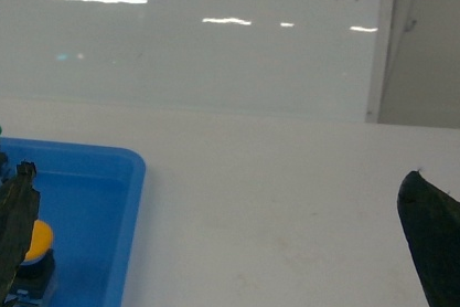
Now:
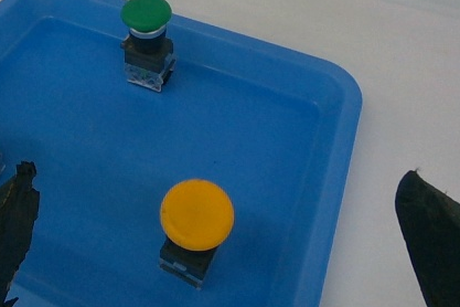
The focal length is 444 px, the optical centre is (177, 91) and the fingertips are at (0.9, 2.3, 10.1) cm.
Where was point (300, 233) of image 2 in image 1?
[111, 258]
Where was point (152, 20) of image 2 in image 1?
out of view
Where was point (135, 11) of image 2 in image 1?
out of view
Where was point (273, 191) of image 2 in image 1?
[92, 241]
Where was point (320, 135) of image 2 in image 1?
[123, 197]
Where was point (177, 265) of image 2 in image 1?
[20, 291]
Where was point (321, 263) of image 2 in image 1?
[123, 269]
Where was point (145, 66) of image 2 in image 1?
out of view
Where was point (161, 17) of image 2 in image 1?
out of view
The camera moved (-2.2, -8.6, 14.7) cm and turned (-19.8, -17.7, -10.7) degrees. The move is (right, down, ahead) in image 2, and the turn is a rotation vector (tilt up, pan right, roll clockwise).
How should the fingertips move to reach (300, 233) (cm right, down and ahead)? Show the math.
Same point in image 1: (111, 258)
Lens distortion: small
Without the rotation = (111, 258) rotated by (19.8, 17.7, 10.7) degrees = (236, 95)
Parallax in y = 95 - 233 = -138 px
Pixels from centre = 95 - 91 = 4 px
Depth = (focal length × move down - pixels from centre × move ahead) / parallax = (444 × (-8.6) - 4 × 14.7) / (-138) = (-3818.4 - 58.8) / (-138) = -3877.2 / (-138) = 28.1 cm
Right of the camera = (x - centre x) × depth / focal length = (300 - 177) × 28.1 / 444 = 7.8 cm
Down from the camera = (y - centre y) × depth / focal length = (233 - 91) × 28.1 / 444 = 9.0 cm
Offset = (right, down, depth) - fingertips = (7.8, 9.0, 28.1) - (0.9, 2.3, 10.1) = (6.9, 6.7, 18.0) cm
Between the fingers? no
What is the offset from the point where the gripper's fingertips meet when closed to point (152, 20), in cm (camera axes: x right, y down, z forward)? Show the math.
Same point in image 1: out of view, so can't triangulate
Estimated depth ≈ 32.8 cm
Right of the camera = (x - centre x) × depth / focal length = (152 - 177) × 32.8 / 444 = -1.8 cm
Down from the camera = (y - centre y) × depth / focal length = (20 - 91) × 32.8 / 444 = -5.2 cm
Offset = (right, down, depth) - fingertips = (-1.8, -5.2, 32.8) - (0.9, 2.3, 10.1) = (-2.7, -7.5, 22.7) cm
Between the fingers? no
